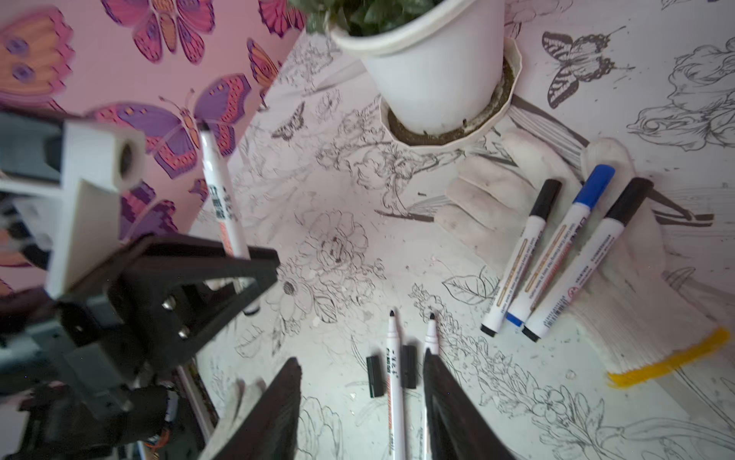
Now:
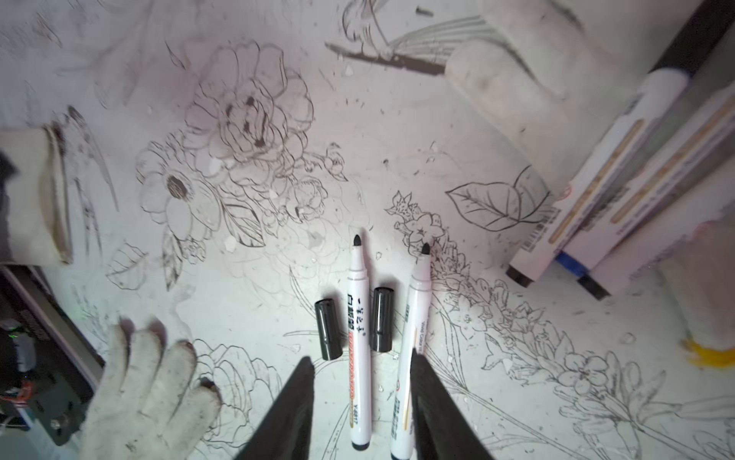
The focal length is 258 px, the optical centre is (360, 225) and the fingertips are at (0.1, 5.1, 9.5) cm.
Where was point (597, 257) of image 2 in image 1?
[526, 314]
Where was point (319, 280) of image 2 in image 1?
[369, 343]
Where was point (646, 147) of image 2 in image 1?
[536, 251]
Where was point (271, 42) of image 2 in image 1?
[347, 210]
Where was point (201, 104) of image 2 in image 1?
[308, 242]
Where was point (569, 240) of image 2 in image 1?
[509, 304]
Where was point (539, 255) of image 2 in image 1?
[493, 314]
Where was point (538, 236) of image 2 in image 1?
[492, 303]
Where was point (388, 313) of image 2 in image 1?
[413, 363]
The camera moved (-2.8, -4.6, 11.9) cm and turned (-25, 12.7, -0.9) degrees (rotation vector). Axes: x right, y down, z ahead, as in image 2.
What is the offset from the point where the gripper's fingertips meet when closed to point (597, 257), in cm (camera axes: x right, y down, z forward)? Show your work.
In image 1: (526, 314)
Lens distortion: small
With the camera's turn undone = (526, 314) rotated by (25, -12.7, 0.9) degrees = (448, 196)
Shift in x = 448 - 597 = -149 px
Pixels from centre = 448 - 360 = 88 px
Depth = (focal length · move right - pixels from centre · move ahead) / shift = (258 · (-2.8) - 88 · 11.9) / (-149) = (-722.4 - 1047.2) / (-149) = -1769.6 / (-149) = 11.9 cm
Right of the camera = (x - centre x) · depth / focal length = (597 - 360) · 11.9 / 258 = 10.9 cm
Down from the camera = (y - centre y) · depth / focal length = (257 - 225) · 11.9 / 258 = 1.5 cm
Offset = (right, down, depth) - fingertips = (10.9, 1.5, 11.9) - (0.1, 5.1, 9.5) = (10.8, -3.6, 2.4) cm
Between the fingers? no
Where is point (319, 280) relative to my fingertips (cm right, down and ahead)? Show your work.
In image 1: (369, 343)
Lens distortion: small, but non-square pixels can throw off triangulation
Estimated depth ≈ 17.8 cm
Right of the camera ≈ -2.9 cm
Down from the camera ≈ 3.5 cm
Offset = (right, down, depth) - fingertips = (-2.9, 3.5, 17.8) - (0.1, 5.1, 9.5) = (-3.0, -1.6, 8.3) cm
Between the fingers? no
